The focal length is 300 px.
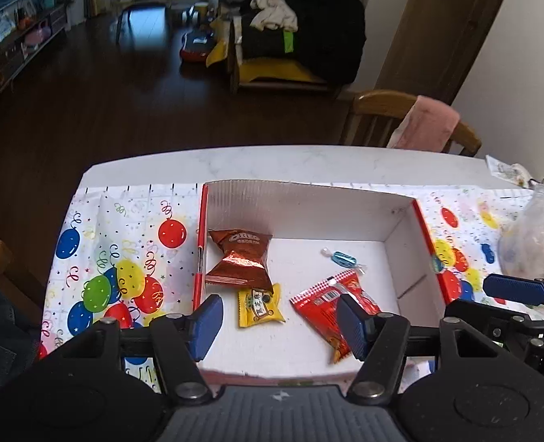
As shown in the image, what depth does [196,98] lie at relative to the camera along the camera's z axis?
1.918 metres

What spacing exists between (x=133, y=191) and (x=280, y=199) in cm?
24.7

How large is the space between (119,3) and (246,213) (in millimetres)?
3132

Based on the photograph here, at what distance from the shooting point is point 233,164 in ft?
1.709

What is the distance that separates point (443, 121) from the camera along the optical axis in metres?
0.770

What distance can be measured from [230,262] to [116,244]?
0.170 meters

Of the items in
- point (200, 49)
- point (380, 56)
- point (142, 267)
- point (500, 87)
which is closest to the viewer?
point (142, 267)

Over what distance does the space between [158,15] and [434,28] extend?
3.220 metres

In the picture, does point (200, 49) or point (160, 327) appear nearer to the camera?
point (160, 327)

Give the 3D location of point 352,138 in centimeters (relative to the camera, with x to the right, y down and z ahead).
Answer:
(23.8, -24.7, 85.8)

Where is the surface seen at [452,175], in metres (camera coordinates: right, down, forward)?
(0.422, -0.109, 0.616)

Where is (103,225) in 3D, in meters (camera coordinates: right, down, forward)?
(-0.250, 0.006, 0.398)

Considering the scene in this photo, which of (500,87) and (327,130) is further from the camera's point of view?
(327,130)

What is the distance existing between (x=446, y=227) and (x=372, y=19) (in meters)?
1.853

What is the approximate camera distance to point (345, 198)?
383mm

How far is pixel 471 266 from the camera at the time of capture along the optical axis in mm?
464

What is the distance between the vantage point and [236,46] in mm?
1609

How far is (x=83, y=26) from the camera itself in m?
2.846

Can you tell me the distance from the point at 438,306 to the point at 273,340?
0.205 m

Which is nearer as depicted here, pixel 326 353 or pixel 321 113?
pixel 326 353

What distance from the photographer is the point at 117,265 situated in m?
0.362

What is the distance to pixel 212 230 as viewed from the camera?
40.8 centimetres

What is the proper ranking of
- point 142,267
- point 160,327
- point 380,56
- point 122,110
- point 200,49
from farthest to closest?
1. point 200,49
2. point 380,56
3. point 122,110
4. point 142,267
5. point 160,327
